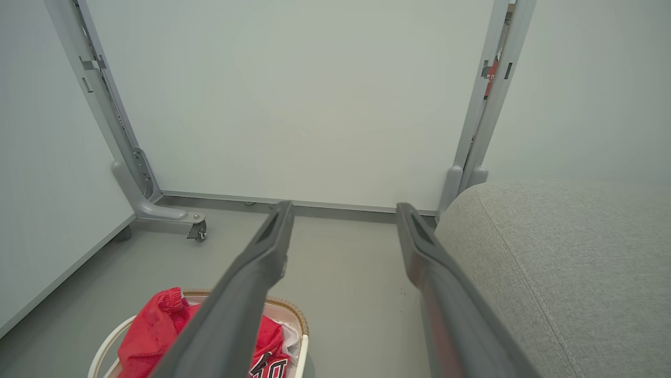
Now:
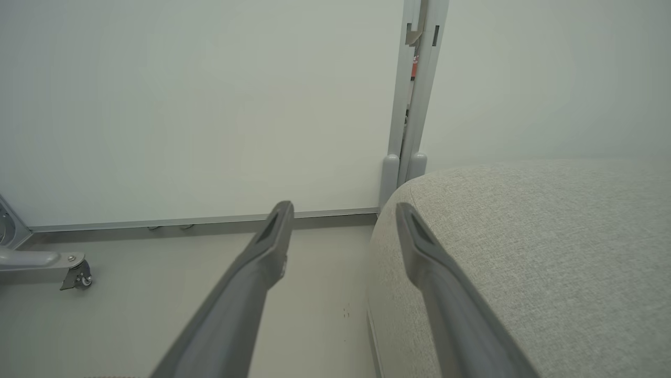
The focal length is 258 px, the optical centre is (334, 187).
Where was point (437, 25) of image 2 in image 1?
[510, 62]
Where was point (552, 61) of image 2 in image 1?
[616, 98]
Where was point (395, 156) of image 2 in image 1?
[459, 168]
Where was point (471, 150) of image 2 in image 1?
[531, 170]
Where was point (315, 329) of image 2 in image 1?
[377, 299]
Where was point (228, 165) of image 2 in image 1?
[319, 160]
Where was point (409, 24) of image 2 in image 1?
[486, 61]
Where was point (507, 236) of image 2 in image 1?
[548, 226]
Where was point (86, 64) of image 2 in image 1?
[235, 76]
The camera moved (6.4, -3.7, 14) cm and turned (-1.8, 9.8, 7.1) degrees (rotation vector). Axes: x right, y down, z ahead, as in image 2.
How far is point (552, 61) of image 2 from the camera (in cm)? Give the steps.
In image 1: (616, 98)
Lens distortion: too large to triangulate
Depth by eye: about 53.3 cm
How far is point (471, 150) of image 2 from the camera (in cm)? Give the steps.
In image 1: (531, 170)
Lens distortion: small
Corrected for the turn = (531, 170) rotated by (1.8, -9.8, -7.1) degrees = (466, 145)
Shift in x = 466 - 471 = -5 px, too small to triangulate
Depth by eye: about 63.9 cm
